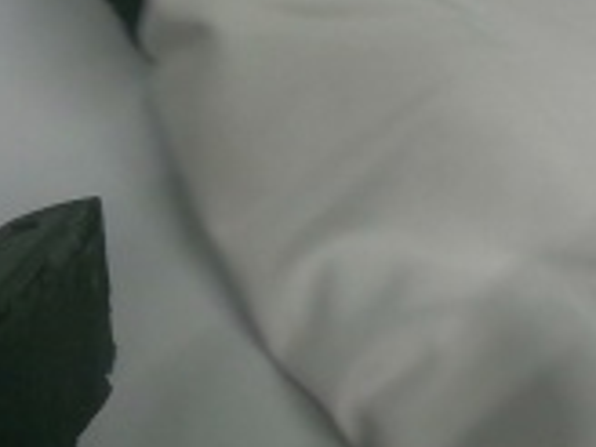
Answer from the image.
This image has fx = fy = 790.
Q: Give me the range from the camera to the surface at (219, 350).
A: ~11.8 centimeters.
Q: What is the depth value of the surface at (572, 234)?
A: ~12.6 centimeters.
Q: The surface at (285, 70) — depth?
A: ~12.3 centimeters.
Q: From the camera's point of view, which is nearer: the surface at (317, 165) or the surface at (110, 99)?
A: The surface at (317, 165).
